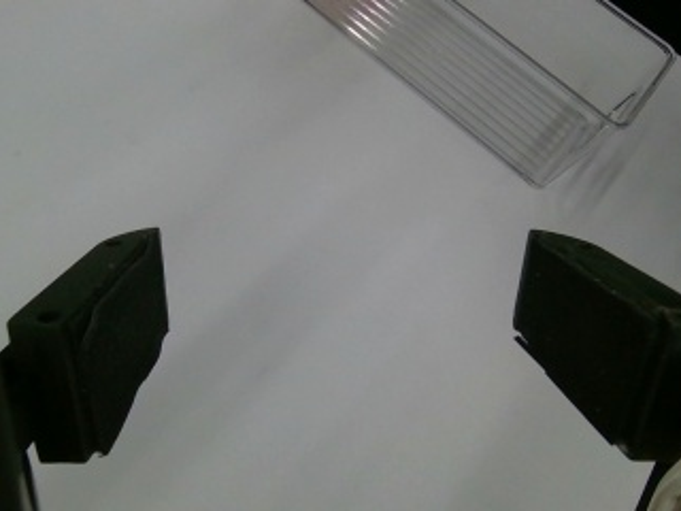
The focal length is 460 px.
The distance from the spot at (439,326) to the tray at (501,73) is 22.2 centimeters.
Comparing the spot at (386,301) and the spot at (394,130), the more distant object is the spot at (394,130).
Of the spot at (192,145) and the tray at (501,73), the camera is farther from the tray at (501,73).
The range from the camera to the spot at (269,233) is 27.5 centimeters.
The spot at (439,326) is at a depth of 27.8 centimeters.
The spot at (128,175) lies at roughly 26.7 centimeters from the camera.
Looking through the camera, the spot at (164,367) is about 23.1 centimeters away.
